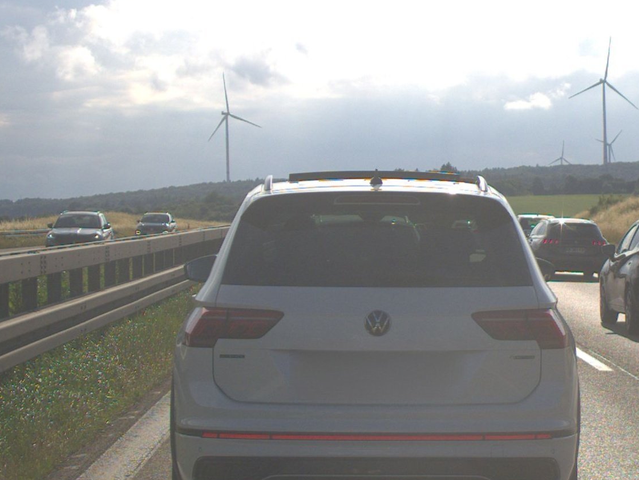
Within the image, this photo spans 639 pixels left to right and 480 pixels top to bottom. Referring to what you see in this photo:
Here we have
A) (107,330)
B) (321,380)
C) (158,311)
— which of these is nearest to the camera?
(321,380)

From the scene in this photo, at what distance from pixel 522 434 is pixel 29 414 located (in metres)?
4.90

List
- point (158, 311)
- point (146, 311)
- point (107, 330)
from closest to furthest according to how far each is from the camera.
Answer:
point (107, 330), point (146, 311), point (158, 311)

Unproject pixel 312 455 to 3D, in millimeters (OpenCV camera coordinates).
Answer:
(-28, 866, 7940)

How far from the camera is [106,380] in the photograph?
14.6 meters

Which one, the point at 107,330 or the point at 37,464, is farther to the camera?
the point at 107,330

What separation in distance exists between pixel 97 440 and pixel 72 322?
104 inches

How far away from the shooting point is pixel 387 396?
822 centimetres

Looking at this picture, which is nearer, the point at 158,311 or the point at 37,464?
the point at 37,464

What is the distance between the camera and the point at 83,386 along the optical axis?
45.3ft

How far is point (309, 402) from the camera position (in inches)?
312

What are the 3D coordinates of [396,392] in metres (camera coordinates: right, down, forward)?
(0.31, 0.61, 7.90)

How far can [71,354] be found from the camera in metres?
15.4

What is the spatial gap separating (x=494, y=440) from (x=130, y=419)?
21.7ft

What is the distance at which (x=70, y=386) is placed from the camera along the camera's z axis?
13.4 metres

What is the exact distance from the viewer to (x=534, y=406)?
26.2 feet

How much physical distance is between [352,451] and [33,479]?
3335mm

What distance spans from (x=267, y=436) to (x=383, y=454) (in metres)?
0.47

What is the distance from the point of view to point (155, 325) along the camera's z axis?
19.0m

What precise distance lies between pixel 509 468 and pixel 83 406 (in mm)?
5634

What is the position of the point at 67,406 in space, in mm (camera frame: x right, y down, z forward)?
(-1653, 1079, 12891)

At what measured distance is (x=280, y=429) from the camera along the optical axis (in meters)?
7.89

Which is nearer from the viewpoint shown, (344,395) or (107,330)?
(344,395)
